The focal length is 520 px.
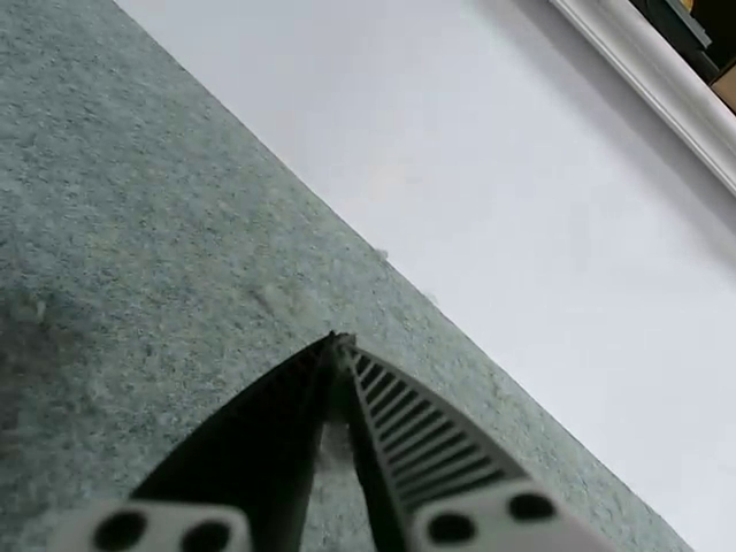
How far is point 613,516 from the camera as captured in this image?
1.455 feet

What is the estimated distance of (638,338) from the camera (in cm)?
44.8

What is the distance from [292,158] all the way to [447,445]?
1.290 ft

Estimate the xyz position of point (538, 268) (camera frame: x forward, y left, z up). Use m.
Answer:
(0.445, -0.147, 0.007)

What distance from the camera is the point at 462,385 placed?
414 millimetres

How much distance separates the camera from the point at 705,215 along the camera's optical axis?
15.74 inches

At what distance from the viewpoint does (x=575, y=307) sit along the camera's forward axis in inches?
17.72

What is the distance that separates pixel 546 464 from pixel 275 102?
37.5 centimetres

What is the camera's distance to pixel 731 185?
37.2 cm

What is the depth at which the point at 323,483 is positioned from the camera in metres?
0.256

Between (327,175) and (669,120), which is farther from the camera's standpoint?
(327,175)

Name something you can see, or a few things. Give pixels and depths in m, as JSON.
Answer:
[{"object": "white strip", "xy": [483, 148], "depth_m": 0.418}]

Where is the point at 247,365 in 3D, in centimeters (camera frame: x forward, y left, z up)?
(27.3, 6.3, -4.7)

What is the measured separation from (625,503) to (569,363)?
0.137 m

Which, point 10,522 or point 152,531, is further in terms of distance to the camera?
point 10,522

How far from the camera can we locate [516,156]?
0.415 m

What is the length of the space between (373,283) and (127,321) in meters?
0.218

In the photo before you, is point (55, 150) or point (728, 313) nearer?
point (55, 150)
